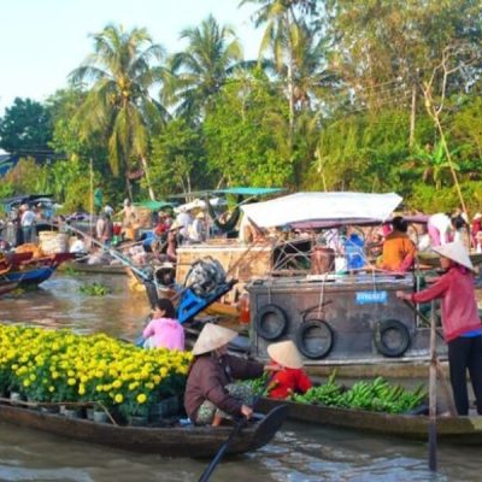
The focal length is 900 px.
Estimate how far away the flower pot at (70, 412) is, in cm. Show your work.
Edges: (59, 410), (81, 413)
True size: about 18.7 cm
Apparent size = sqrt((81 - 59)^2 + (413 - 410)^2) = 22 px
Depth = focal length * true size / apparent size = 900 * 18.7 / 22 = 765.0 cm
